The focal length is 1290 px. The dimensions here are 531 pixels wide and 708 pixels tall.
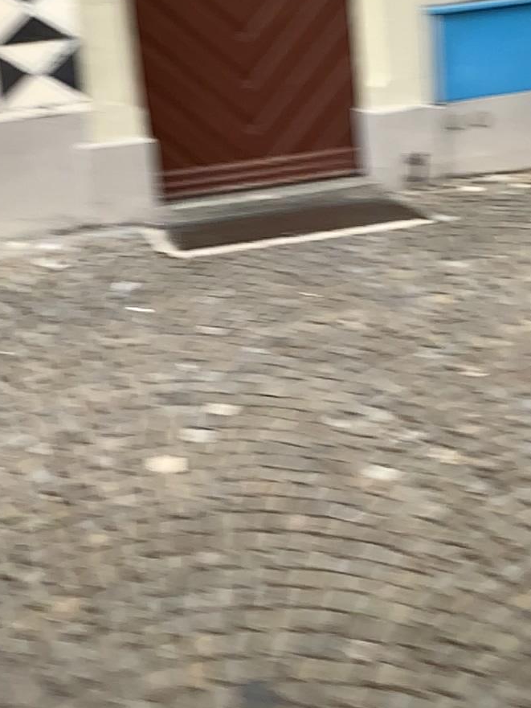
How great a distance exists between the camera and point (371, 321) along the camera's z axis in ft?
13.7

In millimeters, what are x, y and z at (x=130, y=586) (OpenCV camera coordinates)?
(-297, 507, 2848)

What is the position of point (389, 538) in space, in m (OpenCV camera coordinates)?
(0.28, 0.41, 2.94)

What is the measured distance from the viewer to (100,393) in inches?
151

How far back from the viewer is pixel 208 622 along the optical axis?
2.70 m

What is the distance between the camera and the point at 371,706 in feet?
7.91

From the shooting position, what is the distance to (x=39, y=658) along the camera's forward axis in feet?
8.64

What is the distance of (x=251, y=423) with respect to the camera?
11.6 feet

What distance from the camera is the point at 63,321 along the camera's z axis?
14.7ft

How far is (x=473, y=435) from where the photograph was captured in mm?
3364

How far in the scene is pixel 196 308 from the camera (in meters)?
4.45
